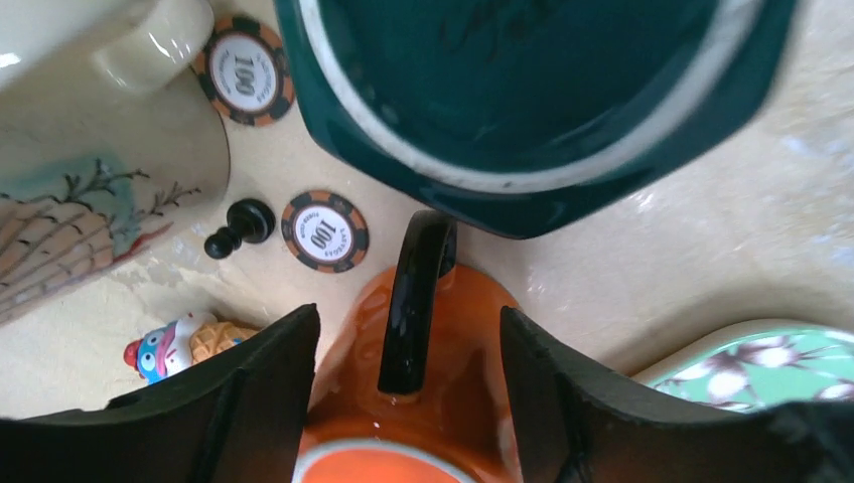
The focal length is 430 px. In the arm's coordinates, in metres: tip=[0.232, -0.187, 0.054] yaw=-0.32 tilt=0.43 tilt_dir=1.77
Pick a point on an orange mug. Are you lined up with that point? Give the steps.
Orange mug: at (468, 352)
Spot straight below the gripper: (410, 316)
Offset right in the picture ≈ 0.021 m
Offset up in the picture ≈ -0.008 m
Picture right, in the arm's axes = (cos(yaw), sin(yaw)) = (cos(-0.32), sin(-0.32)) = (0.949, -0.315)
Picture up, in the arm's axes = (-sin(yaw), cos(yaw)) = (0.315, 0.949)
Move = offset right · picture right + offset up · picture up = 0.021 · (0.949, -0.315) + (-0.008) · (0.315, 0.949) = (0.017, -0.014) m
New position = tip + move = (0.232, -0.187) + (0.017, -0.014) = (0.249, -0.201) m
Length of the move = √(0.017² + (-0.014)²) = 0.022 m
Lined up (within 0.02 m)? 0.022 ≥ 0.02, so no
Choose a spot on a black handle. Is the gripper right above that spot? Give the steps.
Black handle: at (413, 282)
Spot straight below the gripper: (410, 316)
Offset right in the picture ≈ 0.007 m
Offset up in the picture ≈ 0.029 m
Picture right, in the arm's axes = (cos(yaw), sin(yaw)) = (cos(-0.32), sin(-0.32)) = (0.949, -0.315)
Picture up, in the arm's axes = (-sin(yaw), cos(yaw)) = (0.315, 0.949)
Move = offset right · picture right + offset up · picture up = 0.007 · (0.949, -0.315) + 0.029 · (0.315, 0.949) = (0.016, 0.025) m
New position = tip + move = (0.232, -0.187) + (0.016, 0.025) = (0.248, -0.162) m
Length of the move = √(0.016² + 0.025²) = 0.030 m
Lined up (within 0.02 m)? 0.030 ≥ 0.02, so no
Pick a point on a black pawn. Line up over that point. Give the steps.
Black pawn: at (238, 227)
Spot straight below the gripper: (410, 316)
Offset right in the picture ≈ -0.084 m
Offset up in the picture ≈ 0.011 m
Picture right, in the arm's axes = (cos(yaw), sin(yaw)) = (cos(-0.32), sin(-0.32)) = (0.949, -0.315)
Picture up, in the arm's axes = (-sin(yaw), cos(yaw)) = (0.315, 0.949)
Move = offset right · picture right + offset up · picture up = -0.084 · (0.949, -0.315) + 0.011 · (0.315, 0.949) = (-0.076, 0.037) m
New position = tip + move = (0.232, -0.187) + (-0.076, 0.037) = (0.156, -0.150) m
Length of the move = √((-0.076)² + 0.037²) = 0.085 m
Lined up before moving (within 0.02 m)? 0.085 ≥ 0.02, so no
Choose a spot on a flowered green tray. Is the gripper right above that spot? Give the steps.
Flowered green tray: at (765, 367)
Spot straight below the gripper: (410, 316)
Offset right in the picture ≈ 0.141 m
Offset up in the picture ≈ -0.038 m
Picture right, in the arm's axes = (cos(yaw), sin(yaw)) = (cos(-0.32), sin(-0.32)) = (0.949, -0.315)
Picture up, in the arm's axes = (-sin(yaw), cos(yaw)) = (0.315, 0.949)
Move = offset right · picture right + offset up · picture up = 0.141 · (0.949, -0.315) + (-0.038) · (0.315, 0.949) = (0.122, -0.080) m
New position = tip + move = (0.232, -0.187) + (0.122, -0.080) = (0.354, -0.267) m
Length of the move = √(0.122² + (-0.080)²) = 0.146 m
Lined up (within 0.02 m)? 0.146 ≥ 0.02, so no
